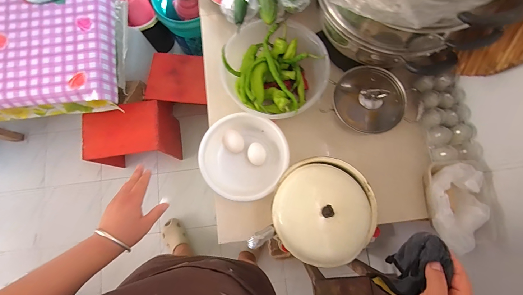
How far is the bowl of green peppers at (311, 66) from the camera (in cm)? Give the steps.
Opposite edges: (220, 69), (331, 69)
Real size ≈ 25.6 cm
Size in the image = 331 − 220 = 111 px
Focal length ≈ 250 px
Distance = focal length × real size ÷ size in the image = 250 × 25.6 ÷ 111 = 57.7 cm
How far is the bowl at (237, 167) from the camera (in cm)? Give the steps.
Opposite edges: (198, 156), (290, 156)
Real size ≈ 20.9 cm
Size in the image = 290 − 198 = 92 px
Distance = focal length × real size ÷ size in the image = 250 × 20.9 ÷ 92 = 56.8 cm
